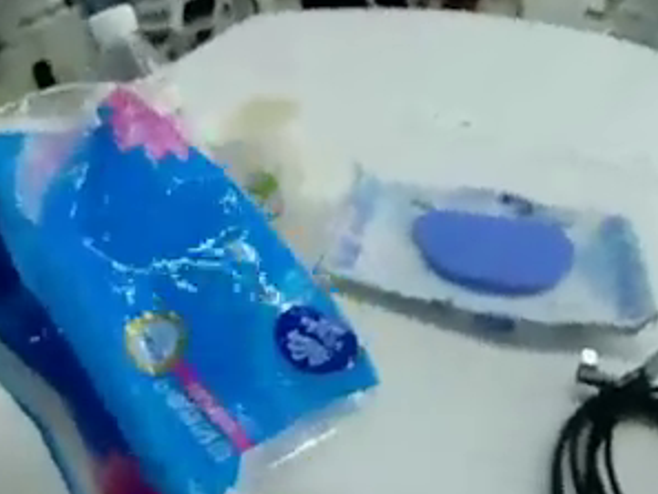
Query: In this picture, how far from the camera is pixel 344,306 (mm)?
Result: about 276 mm
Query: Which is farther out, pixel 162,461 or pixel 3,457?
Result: pixel 3,457
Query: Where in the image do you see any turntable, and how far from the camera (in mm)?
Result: not in view
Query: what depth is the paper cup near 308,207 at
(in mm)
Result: not found
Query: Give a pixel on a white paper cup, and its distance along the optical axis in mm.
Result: not in frame
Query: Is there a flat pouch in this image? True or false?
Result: true
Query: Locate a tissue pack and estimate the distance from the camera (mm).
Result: 156,335, 119 mm
